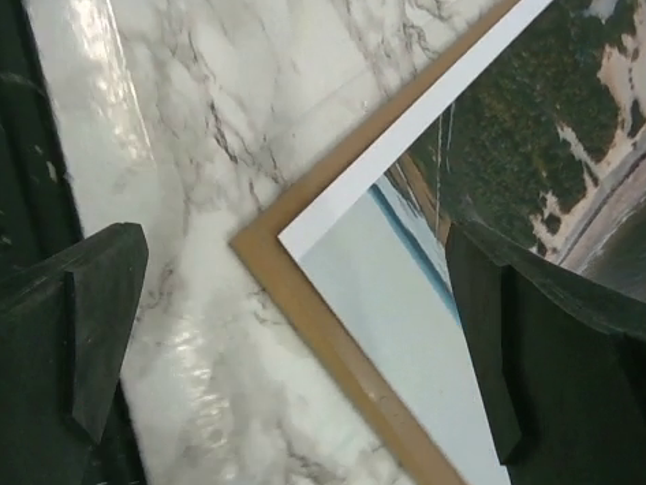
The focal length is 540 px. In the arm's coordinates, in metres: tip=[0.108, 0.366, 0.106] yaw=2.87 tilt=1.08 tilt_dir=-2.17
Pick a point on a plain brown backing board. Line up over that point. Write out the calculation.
Plain brown backing board: pixel (328, 332)
Where the gripper would land: (183, 233)
Offset right in the image ~ 0.072 m
Offset up in the image ~ -0.050 m
Image right, in the arm's axes = (cos(yaw), sin(yaw)) = (cos(2.87), sin(2.87)) = (-0.963, 0.268)
Image up, in the arm's axes = (-sin(yaw), cos(yaw)) = (-0.268, -0.963)
Move = offset right * image right + offset up * image up = 0.072 * (-0.963, 0.268) + (-0.050) * (-0.268, -0.963) = (-0.056, 0.067) m
Goal = tip + move = (0.108, 0.366) + (-0.056, 0.067) = (0.052, 0.433) m
Length of the move = sqrt((-0.056)**2 + 0.067**2) = 0.087 m
Lined up before moving (within 0.02 m)? 0.087 >= 0.02, so no
